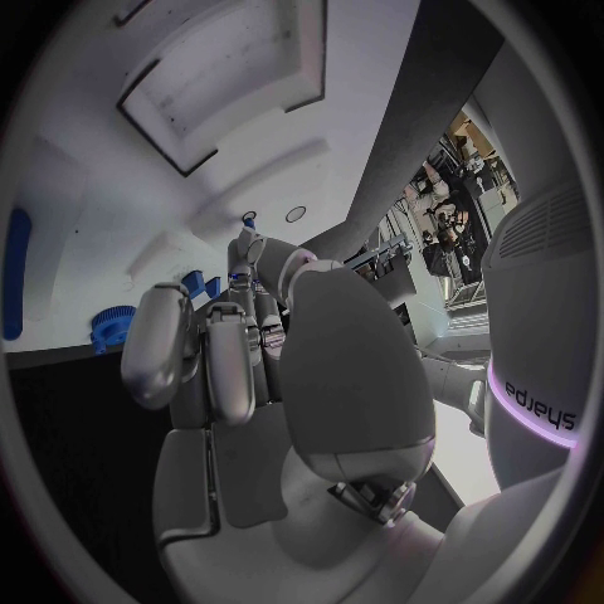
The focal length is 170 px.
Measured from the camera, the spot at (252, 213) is 0.126 meters away.
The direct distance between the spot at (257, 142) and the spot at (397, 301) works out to 1.536 meters.
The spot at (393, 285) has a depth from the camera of 1.348 meters.
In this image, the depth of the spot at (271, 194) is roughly 0.116 meters.
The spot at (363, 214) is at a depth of 0.278 meters.
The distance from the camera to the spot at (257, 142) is 0.077 meters.
